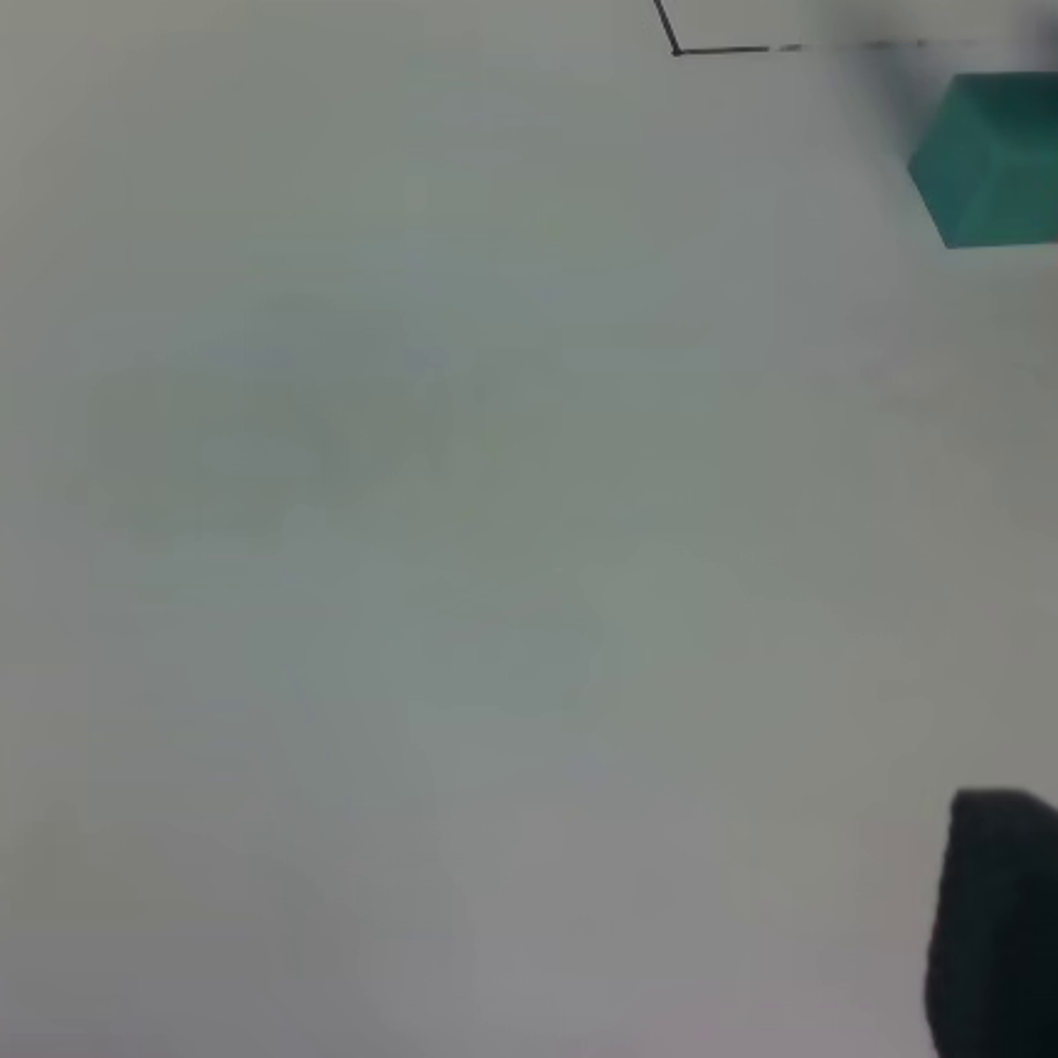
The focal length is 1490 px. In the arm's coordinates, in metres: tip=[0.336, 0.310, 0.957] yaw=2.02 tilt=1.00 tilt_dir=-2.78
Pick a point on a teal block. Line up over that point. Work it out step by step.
Teal block: pixel (1009, 159)
Where the gripper would land: below the image
Gap right in the image ≈ 0.210 m
Gap up in the image ≈ 0.296 m
Image right, in the arm's axes = (cos(yaw), sin(yaw)) = (cos(2.02), sin(2.02)) = (-0.434, 0.901)
Image up, in the arm's axes = (-sin(yaw), cos(yaw)) = (-0.901, -0.434)
Move = gap right × image right + gap up × image up = 0.210 × (-0.434, 0.901) + 0.296 × (-0.901, -0.434) = (-0.358, 0.061) m
Target = tip + move = (0.336, 0.310) + (-0.358, 0.061) = (-0.022, 0.371) m
Length of the move = √((-0.358)² + 0.061²) = 0.363 m
Lined up already (within 0.02 m)? 0.363 ≥ 0.02, so no
